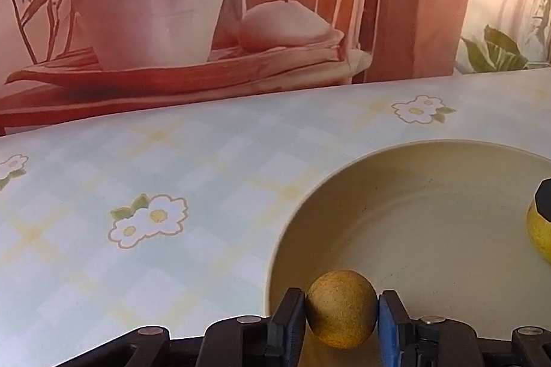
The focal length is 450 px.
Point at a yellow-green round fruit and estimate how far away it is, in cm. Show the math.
Location: (342, 300)
Edges: (341, 270), (341, 349)
Apparent size = 349 - 270 = 79 px
Actual size: about 2.7 cm
Distance from the camera = focal length * actual size / apparent size = 450 * 2.7 / 79 = 15.4 cm
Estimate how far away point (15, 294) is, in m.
0.184
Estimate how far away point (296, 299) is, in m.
0.138
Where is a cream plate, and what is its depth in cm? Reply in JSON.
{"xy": [429, 219], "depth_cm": 22.8}
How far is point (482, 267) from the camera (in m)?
0.209
